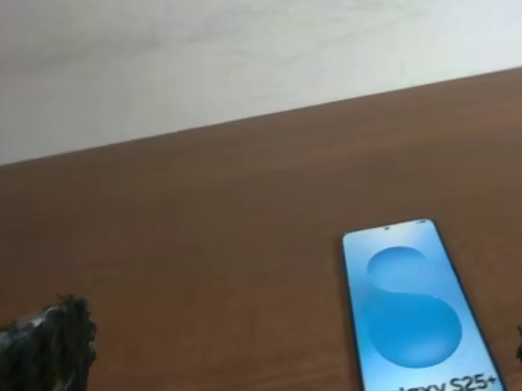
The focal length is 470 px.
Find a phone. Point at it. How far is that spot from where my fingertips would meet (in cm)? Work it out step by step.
Where the fingertips would meet: pixel (313, 332), depth ≈ 9.5 cm
Phone: pixel (431, 377), depth ≈ 25.8 cm
Forward = object depth − fingertip depth = 25.8 − 9.5 = 16.3 cm
Right of the fingertips ≈ 6.3 cm
Down from the fingertips ≈ 8.3 cm
Total distance = √(forward² + right² + down²) = √(16.3² + 6.3² + 8.3²) = 19.3 cm
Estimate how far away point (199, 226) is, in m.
0.44
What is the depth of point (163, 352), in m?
0.32
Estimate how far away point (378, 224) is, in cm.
39.5
